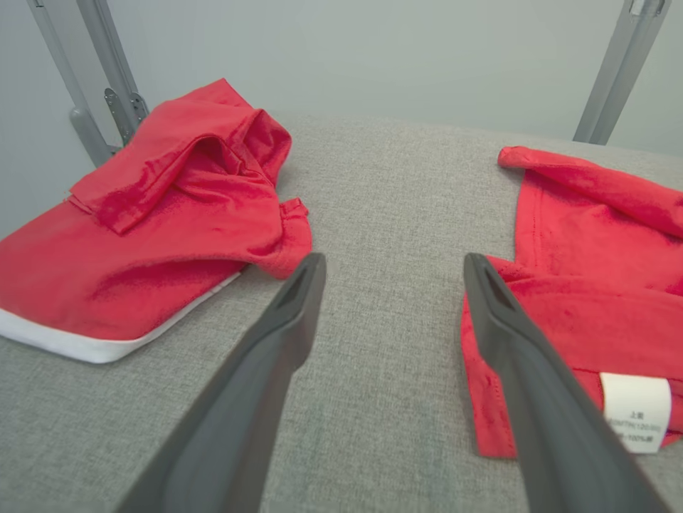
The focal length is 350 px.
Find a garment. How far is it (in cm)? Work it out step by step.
Position in the image: (173, 216)
Opposite edges: (41, 347), (288, 134)
Size in pixels = √((288 − 41)² + (347 − 134)²) = 326 px
Physical size ≈ 19.1 cm
Distance from the camera = focal length × physical size / size in pixels = 350 × 19.1 / 326 = 20.5 cm
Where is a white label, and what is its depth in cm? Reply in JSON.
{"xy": [638, 394], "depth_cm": 13.5}
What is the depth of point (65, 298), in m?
0.158
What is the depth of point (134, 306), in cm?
16.3
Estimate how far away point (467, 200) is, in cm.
26.4
